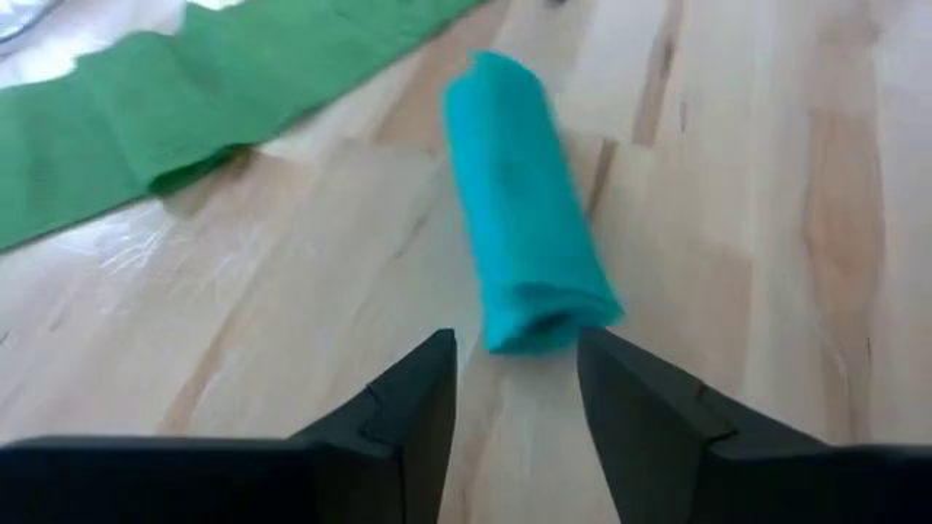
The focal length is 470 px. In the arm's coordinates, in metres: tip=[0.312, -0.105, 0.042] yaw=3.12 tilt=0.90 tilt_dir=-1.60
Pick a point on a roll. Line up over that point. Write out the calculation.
Roll: pixel (532, 312)
Spot straight below the gripper: (500, 406)
Error right in the image ≈ 0.009 m
Error up in the image ≈ 0.019 m
Image right, in the arm's axes = (cos(yaw), sin(yaw)) = (cos(3.12), sin(3.12)) = (-1.000, 0.022)
Image up, in the arm's axes = (-sin(yaw), cos(yaw)) = (-0.022, -1.000)
Move = error right × image right + error up × image up = 0.009 × (-1.000, 0.022) + 0.019 × (-0.022, -1.000) = (-0.009, -0.019) m
Goal = tip + move = (0.312, -0.105) + (-0.009, -0.019) = (0.303, -0.124) m
Distance to move = √((-0.009)² + (-0.019)²) = 0.021 m
Already lined up (within 0.02 m)? 0.021 ≥ 0.02, so no
